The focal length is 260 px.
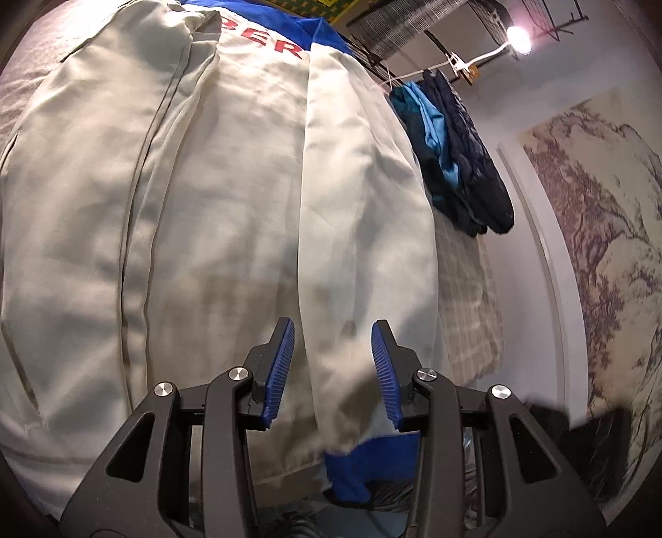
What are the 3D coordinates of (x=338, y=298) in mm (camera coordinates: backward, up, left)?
(-159, -22, -4)

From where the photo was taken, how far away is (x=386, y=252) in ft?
0.635

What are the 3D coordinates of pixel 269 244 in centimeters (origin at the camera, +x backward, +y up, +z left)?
(-16.4, 1.2, 4.1)

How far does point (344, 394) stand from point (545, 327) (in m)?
1.148

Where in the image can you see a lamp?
[519,39]

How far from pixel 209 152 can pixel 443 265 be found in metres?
0.323

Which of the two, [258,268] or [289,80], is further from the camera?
[289,80]

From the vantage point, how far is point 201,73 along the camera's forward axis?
0.160 meters

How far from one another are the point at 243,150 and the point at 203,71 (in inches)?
4.06

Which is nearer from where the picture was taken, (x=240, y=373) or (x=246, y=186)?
(x=240, y=373)

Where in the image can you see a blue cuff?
[364,467]

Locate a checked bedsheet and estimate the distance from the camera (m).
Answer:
(467, 298), 0.382 m

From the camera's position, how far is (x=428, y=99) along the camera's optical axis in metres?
0.407

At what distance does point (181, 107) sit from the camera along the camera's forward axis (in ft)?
0.465

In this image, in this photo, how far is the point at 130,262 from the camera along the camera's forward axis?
0.102 m

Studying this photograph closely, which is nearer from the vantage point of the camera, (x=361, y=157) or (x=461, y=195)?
(x=361, y=157)

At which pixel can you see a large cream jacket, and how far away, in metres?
(232, 198), 0.155 metres

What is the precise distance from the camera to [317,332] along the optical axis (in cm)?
14.9

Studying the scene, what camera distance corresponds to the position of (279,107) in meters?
0.212

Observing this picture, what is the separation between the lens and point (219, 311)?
0.129m

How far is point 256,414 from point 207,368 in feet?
0.207
